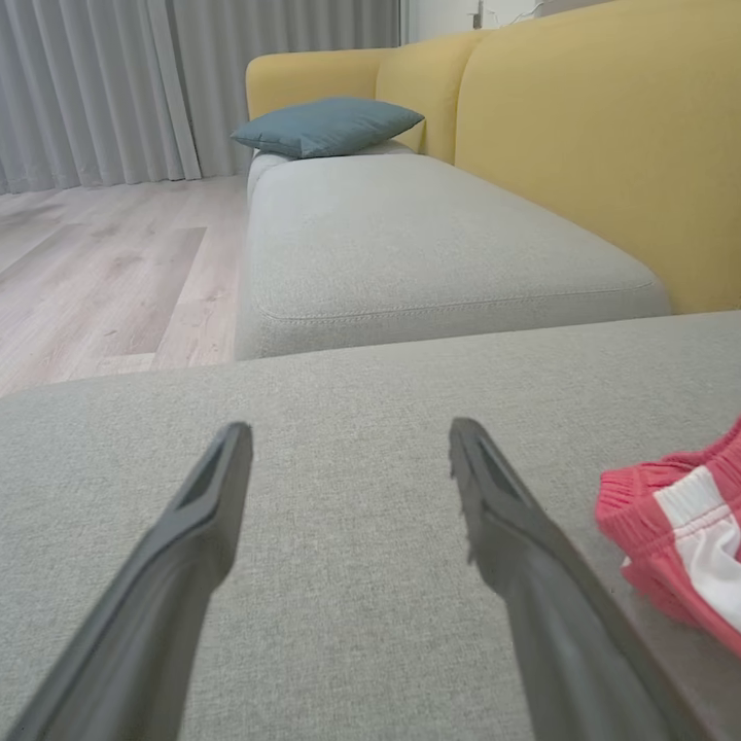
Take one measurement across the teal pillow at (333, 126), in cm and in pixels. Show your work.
Actual span ≈ 65.5 cm
Edges: (231, 135), (423, 119)
Span in the image = sqrt((423 - 231)^2 + (135 - 119)^2) = 193 px
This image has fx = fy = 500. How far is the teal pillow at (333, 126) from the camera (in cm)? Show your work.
Depth = focal length * actual span / span in the image = 500 * 65.5 / 193 = 169.7 cm
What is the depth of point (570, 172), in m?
0.897
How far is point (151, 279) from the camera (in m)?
1.706
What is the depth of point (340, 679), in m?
0.188
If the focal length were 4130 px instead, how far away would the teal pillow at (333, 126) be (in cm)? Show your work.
Depth = focal length * actual span / span in the image = 4130 * 65.5 / 193 = 1401.6 cm
